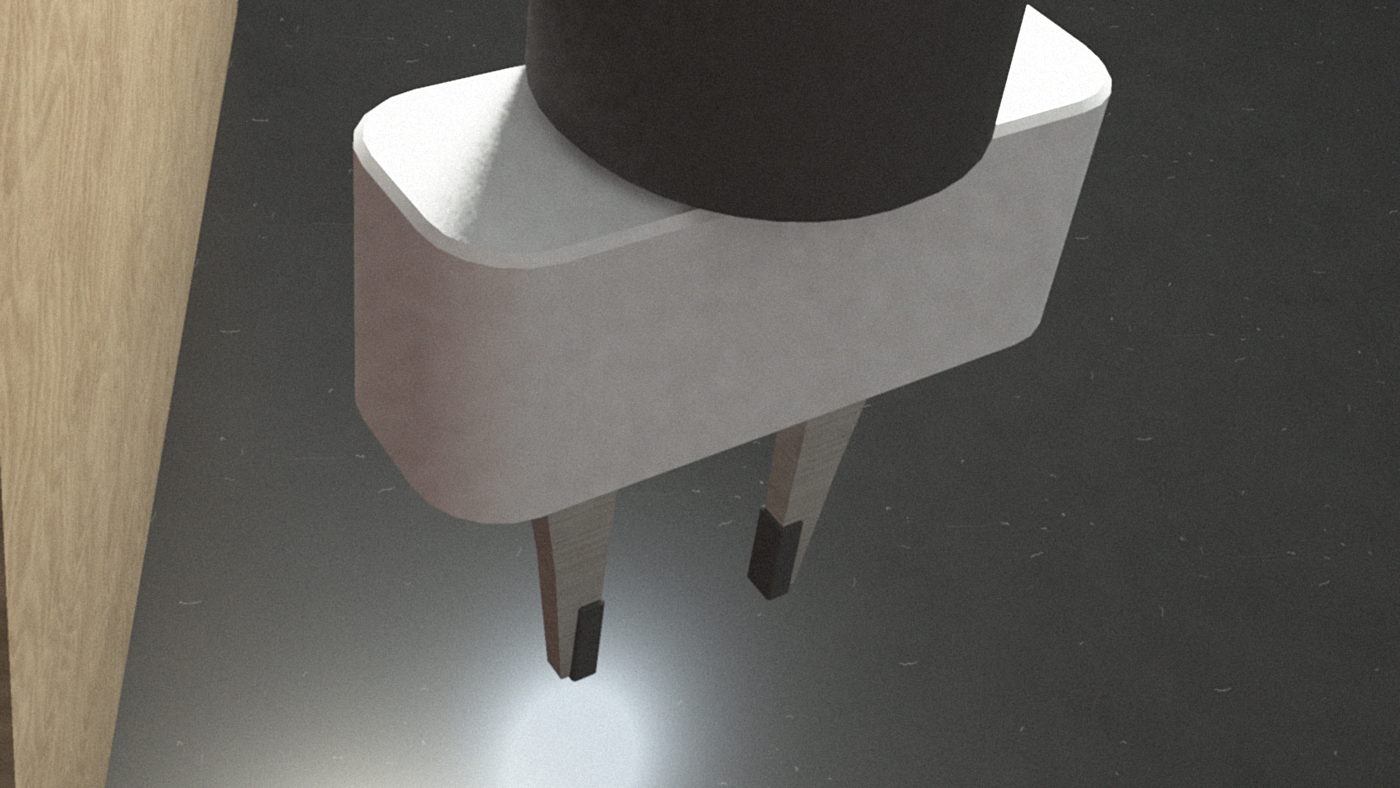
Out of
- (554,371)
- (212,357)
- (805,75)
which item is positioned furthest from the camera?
(212,357)

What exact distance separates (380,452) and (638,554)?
0.218 m

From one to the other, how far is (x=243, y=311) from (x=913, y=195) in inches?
51.02

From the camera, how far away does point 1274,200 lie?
1970 mm

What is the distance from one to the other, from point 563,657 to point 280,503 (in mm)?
1063

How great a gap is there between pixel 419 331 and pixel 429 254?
0.015 meters

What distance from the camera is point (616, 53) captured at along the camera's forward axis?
249mm

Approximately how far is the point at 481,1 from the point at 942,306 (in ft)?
5.328

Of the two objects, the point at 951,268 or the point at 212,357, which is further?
the point at 212,357

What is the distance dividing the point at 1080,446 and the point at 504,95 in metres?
1.404

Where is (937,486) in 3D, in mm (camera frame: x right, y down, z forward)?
(203, 79, 1551)

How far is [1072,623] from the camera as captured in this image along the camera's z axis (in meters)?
1.482

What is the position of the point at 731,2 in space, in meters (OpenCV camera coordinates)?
(0.004, -0.051, 0.236)

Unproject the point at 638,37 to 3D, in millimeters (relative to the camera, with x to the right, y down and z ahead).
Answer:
(-8, -48, 245)

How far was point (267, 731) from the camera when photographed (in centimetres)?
123.6

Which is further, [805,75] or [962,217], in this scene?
[962,217]

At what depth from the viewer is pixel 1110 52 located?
209.4cm

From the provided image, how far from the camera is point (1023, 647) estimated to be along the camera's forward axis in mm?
1452

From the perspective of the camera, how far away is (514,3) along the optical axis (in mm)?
1875

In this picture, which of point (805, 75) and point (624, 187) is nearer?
point (805, 75)

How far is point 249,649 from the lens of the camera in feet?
4.188

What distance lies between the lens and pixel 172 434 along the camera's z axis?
1388 millimetres

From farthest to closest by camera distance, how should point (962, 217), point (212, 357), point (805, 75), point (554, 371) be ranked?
point (212, 357), point (962, 217), point (554, 371), point (805, 75)
